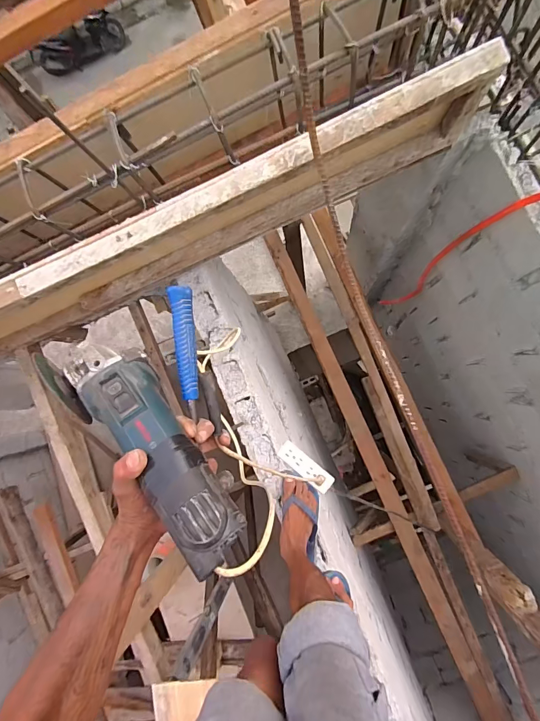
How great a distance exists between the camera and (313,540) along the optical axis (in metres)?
1.002

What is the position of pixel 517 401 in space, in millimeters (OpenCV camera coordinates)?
(981, 161, 1501)

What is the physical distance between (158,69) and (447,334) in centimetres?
164.6

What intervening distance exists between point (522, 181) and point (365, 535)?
59.73 inches

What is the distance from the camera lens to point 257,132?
1.019 m

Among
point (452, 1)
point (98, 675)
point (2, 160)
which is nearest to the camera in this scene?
point (98, 675)

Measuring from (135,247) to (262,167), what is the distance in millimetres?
301

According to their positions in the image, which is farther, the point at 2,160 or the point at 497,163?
the point at 497,163

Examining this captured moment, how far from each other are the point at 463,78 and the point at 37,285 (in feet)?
3.058

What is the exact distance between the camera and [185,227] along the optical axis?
76.9cm

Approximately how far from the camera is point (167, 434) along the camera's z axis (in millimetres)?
366

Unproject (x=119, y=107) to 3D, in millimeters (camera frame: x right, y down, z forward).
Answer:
(-315, -527, 788)

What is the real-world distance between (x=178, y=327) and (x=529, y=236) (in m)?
1.080

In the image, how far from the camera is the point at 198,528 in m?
0.324

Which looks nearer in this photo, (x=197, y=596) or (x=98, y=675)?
(x=98, y=675)

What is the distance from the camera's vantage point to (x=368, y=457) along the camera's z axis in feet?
5.822

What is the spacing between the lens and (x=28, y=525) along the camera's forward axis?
212.0cm

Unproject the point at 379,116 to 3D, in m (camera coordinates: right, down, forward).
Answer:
(0.208, -0.464, 0.720)

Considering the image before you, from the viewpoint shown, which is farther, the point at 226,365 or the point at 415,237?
the point at 415,237

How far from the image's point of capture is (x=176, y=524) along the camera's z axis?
330mm

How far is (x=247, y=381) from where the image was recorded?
3.551ft

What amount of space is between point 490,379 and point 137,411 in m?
1.685

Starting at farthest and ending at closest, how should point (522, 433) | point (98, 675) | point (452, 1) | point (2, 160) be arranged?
point (522, 433)
point (2, 160)
point (452, 1)
point (98, 675)
